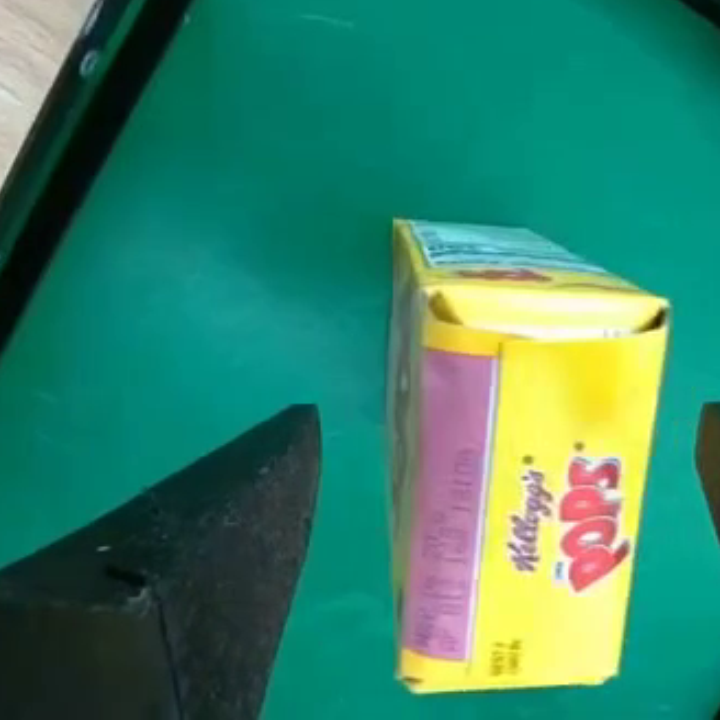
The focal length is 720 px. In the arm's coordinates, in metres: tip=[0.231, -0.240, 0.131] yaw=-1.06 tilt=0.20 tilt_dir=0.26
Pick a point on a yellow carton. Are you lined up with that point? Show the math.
Yellow carton: pixel (530, 339)
Going straight down, the gripper lands at: (525, 436)
Error right in the picture: about -0.001 m
Error up in the picture: about 0.015 m
Picture right, in the arm's axes = (cos(yaw), sin(yaw)) = (cos(-1.06), sin(-1.06)) = (0.489, -0.872)
Picture up, in the arm's axes = (-sin(yaw), cos(yaw)) = (0.872, 0.489)
Move = error right * picture right + error up * picture up = -0.001 * (0.489, -0.872) + 0.015 * (0.872, 0.489) = (0.013, 0.008) m
Goal = tip + move = (0.231, -0.240) + (0.013, 0.008) = (0.244, -0.232) m
Length of the move = sqrt(0.013^2 + 0.008^2) = 0.015 m
Lined up (within 0.02 m)? 0.015 < 0.02, so yes
